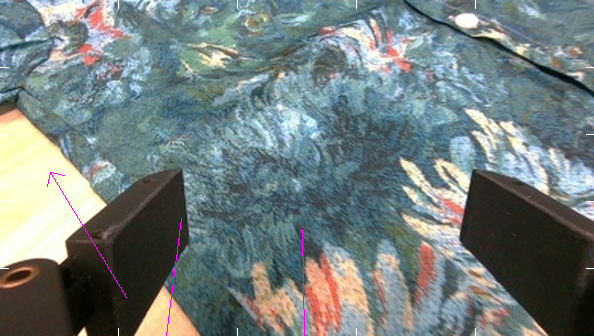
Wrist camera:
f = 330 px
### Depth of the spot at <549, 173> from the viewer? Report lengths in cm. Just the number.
14.3

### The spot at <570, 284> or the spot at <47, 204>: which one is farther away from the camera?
spot at <47, 204>

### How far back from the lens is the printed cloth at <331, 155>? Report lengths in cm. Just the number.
14.6

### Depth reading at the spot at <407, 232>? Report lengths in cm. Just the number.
12.8

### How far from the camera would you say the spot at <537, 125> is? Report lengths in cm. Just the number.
15.5

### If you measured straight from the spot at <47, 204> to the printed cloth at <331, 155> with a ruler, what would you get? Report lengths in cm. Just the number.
12.0

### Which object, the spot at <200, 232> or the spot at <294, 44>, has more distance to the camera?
spot at <294, 44>

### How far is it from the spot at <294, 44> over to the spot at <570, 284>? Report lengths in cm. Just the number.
15.4

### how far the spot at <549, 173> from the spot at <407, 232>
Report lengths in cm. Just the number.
7.2

